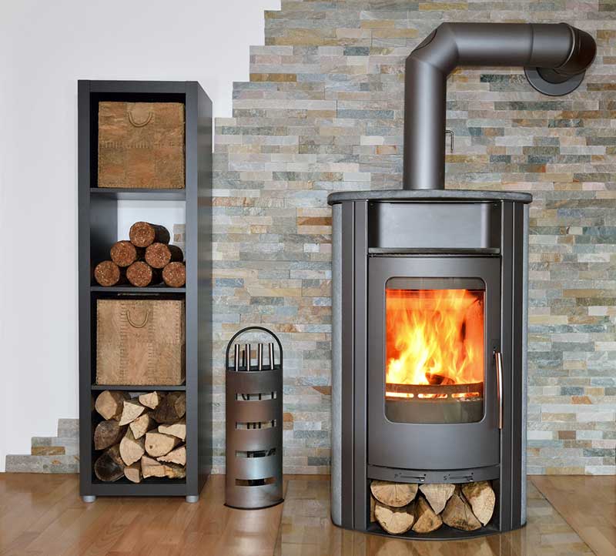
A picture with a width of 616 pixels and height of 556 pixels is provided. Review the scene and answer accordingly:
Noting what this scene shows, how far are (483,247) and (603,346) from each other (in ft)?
3.46

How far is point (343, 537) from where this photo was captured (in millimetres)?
2301

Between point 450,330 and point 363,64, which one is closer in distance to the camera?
point 450,330

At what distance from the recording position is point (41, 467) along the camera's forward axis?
9.74ft

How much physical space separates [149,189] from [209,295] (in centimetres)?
55

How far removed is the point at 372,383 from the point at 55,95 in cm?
189

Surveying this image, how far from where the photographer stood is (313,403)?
299 centimetres

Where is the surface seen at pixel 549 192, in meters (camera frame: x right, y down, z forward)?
(1.08, -0.38, 2.97)

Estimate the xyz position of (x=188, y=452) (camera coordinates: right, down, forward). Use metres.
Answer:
(-0.47, 0.69, 2.62)

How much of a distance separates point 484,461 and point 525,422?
0.21m

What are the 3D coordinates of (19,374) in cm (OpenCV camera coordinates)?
(-129, 43, 297)

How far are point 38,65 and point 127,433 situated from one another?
1.66 m

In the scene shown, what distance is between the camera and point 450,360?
2389 millimetres

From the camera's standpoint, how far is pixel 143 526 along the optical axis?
2.38m

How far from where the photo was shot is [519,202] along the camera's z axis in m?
2.37

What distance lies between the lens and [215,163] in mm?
2975

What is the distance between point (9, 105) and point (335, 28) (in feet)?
4.87

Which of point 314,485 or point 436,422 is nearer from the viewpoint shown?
point 436,422

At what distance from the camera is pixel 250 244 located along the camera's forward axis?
9.78ft

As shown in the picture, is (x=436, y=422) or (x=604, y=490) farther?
(x=604, y=490)

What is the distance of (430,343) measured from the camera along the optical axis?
7.81 ft
